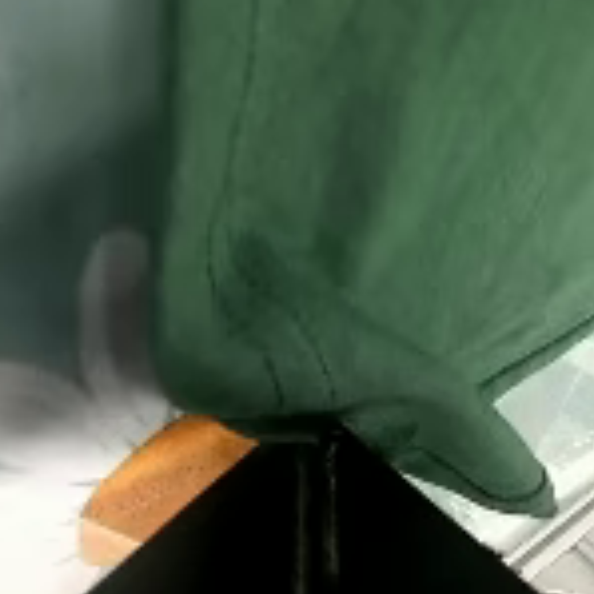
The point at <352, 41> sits 115mm from the camera.
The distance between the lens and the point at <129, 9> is 95mm.
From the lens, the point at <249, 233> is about 125mm away.
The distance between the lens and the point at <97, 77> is 98mm.
